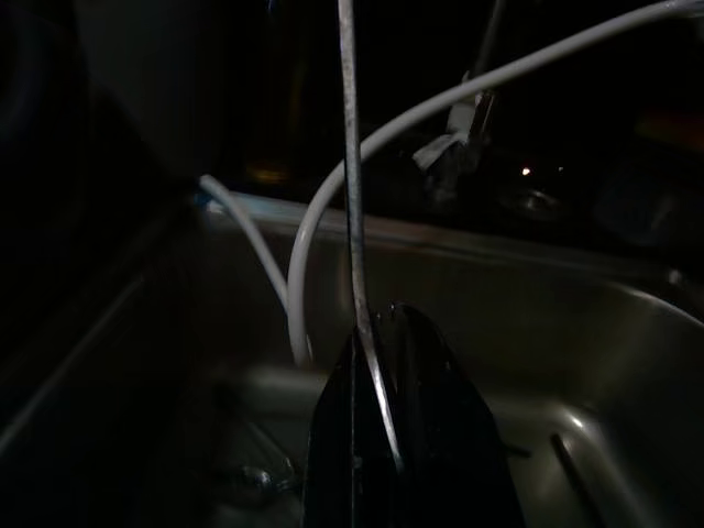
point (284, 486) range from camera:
0.396 m
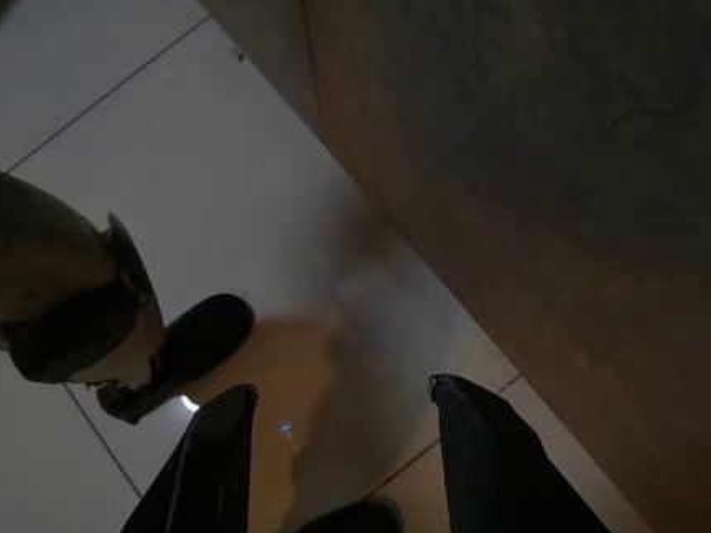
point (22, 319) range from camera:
0.339 m
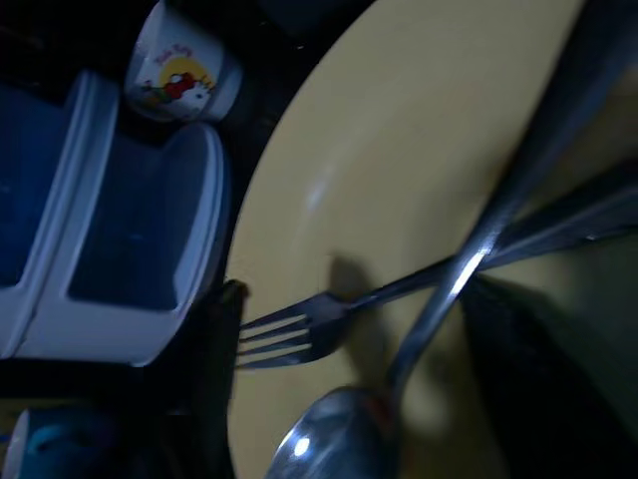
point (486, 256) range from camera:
0.094 m
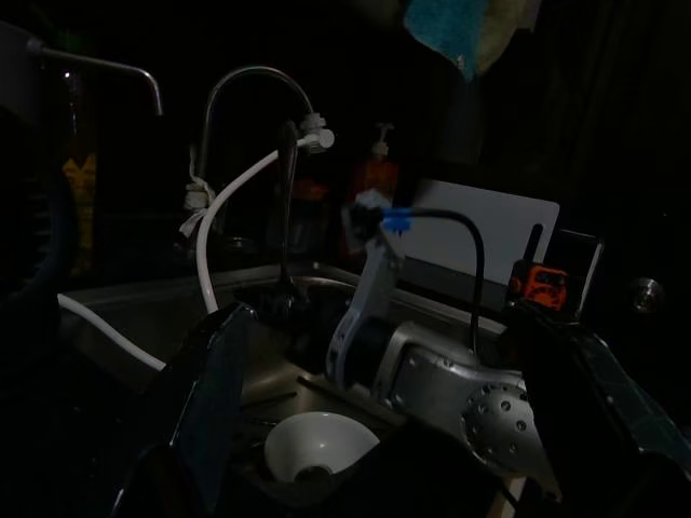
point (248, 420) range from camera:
0.658 m
